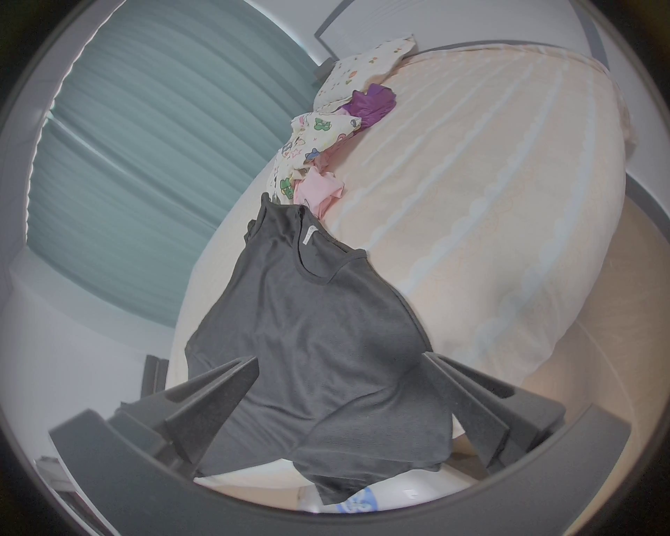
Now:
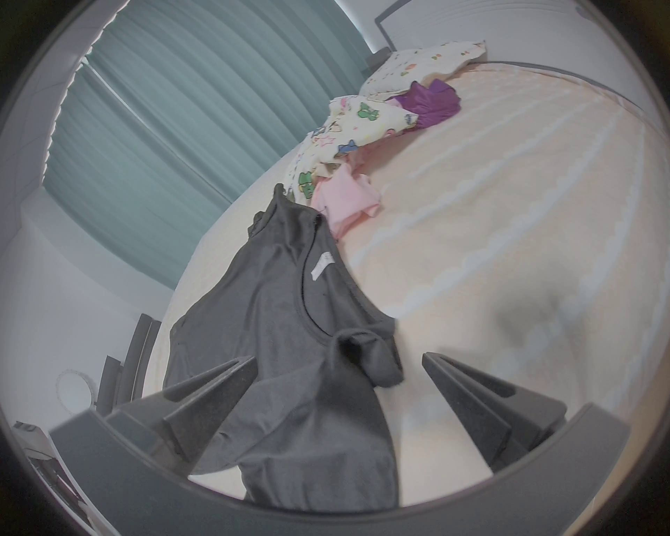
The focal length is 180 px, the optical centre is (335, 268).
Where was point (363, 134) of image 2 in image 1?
[321, 142]
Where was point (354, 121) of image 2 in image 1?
[313, 133]
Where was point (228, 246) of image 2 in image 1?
[226, 261]
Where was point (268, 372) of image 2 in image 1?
[286, 323]
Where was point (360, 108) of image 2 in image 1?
[315, 123]
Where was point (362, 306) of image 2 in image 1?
[343, 250]
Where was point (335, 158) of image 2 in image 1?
[304, 164]
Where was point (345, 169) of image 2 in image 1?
[314, 170]
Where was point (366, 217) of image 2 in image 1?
[336, 199]
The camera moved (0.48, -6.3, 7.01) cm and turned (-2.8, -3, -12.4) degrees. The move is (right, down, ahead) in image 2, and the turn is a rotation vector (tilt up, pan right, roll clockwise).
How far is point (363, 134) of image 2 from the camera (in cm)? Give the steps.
In image 1: (321, 142)
Lens distortion: too large to triangulate
Depth by eye ≈ 22.6 cm
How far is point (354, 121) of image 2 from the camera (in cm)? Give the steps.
In image 1: (313, 133)
Lens distortion: too large to triangulate
Depth by eye ≈ 23.9 cm
